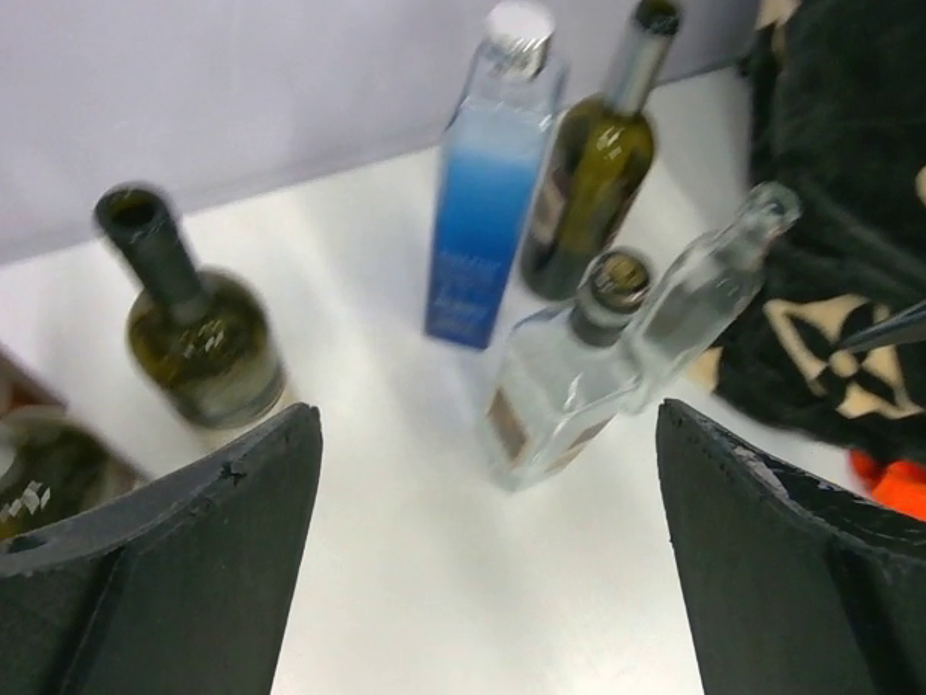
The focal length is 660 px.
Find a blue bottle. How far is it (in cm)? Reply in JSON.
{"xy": [509, 106], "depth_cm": 34.4}
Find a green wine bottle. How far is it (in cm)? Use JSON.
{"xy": [603, 147], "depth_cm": 45.2}
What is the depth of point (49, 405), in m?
0.480
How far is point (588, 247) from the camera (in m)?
0.534
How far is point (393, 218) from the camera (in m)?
0.635
